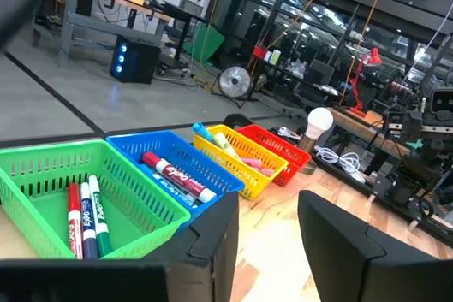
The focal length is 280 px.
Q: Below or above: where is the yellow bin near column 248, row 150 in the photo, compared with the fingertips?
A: above
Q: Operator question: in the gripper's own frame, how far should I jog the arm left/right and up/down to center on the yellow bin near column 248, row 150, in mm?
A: left 6 mm, then down 116 mm
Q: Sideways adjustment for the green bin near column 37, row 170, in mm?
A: left 218 mm
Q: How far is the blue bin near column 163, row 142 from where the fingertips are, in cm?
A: approx. 33.2 cm
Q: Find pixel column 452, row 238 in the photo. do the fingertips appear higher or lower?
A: higher
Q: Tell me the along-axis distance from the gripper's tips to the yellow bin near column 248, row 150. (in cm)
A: approx. 41.2 cm
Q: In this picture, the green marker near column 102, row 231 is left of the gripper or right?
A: left
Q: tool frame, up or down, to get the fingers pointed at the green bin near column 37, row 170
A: down
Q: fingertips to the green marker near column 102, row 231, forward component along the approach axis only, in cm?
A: approx. 12.9 cm
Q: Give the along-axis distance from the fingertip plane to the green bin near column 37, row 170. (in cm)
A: approx. 15.5 cm
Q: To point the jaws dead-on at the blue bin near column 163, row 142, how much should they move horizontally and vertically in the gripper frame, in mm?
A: left 134 mm, then down 65 mm
